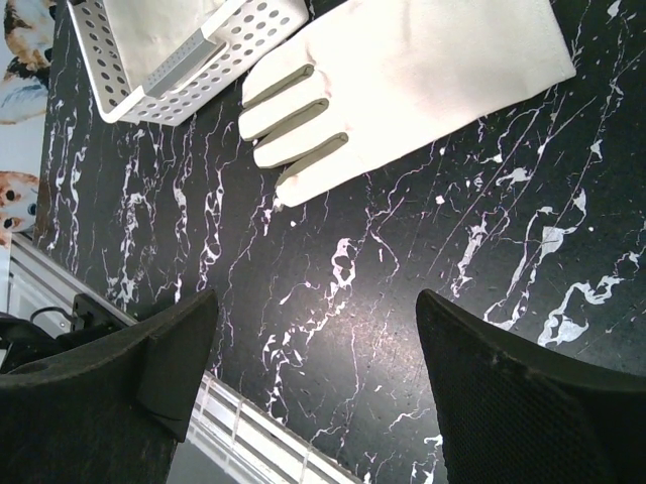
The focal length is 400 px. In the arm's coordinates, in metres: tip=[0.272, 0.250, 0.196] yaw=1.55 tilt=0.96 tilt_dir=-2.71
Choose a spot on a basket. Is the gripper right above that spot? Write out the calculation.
Basket: pixel (229, 37)
Spot straight below the gripper: (444, 266)
Offset right in the image ≈ -0.156 m
Offset up in the image ≈ 0.182 m
Image right, in the arm's axes = (cos(yaw), sin(yaw)) = (cos(1.55), sin(1.55)) = (0.021, 1.000)
Image up, in the arm's axes = (-sin(yaw), cos(yaw)) = (-1.000, 0.021)
Move = offset right × image right + offset up × image up = -0.156 × (0.021, 1.000) + 0.182 × (-1.000, 0.021) = (-0.185, -0.152) m
New position = tip + move = (0.272, 0.250) + (-0.185, -0.152) = (0.087, 0.098) m
Distance to move = √((-0.185)² + (-0.152)²) = 0.239 m
Lined up (within 0.02 m)? 0.239 ≥ 0.02, so no
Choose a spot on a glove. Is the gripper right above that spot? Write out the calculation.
Glove: pixel (380, 78)
Spot straight below the gripper: (444, 266)
Offset right in the image ≈ -0.046 m
Offset up in the image ≈ 0.145 m
Image right, in the arm's axes = (cos(yaw), sin(yaw)) = (cos(1.55), sin(1.55)) = (0.021, 1.000)
Image up, in the arm's axes = (-sin(yaw), cos(yaw)) = (-1.000, 0.021)
Move = offset right × image right + offset up × image up = -0.046 × (0.021, 1.000) + 0.145 × (-1.000, 0.021) = (-0.146, -0.043) m
New position = tip + move = (0.272, 0.250) + (-0.146, -0.043) = (0.126, 0.207) m
Distance to move = √((-0.146)² + (-0.043)²) = 0.152 m
Lined up (within 0.02 m)? 0.152 ≥ 0.02, so no
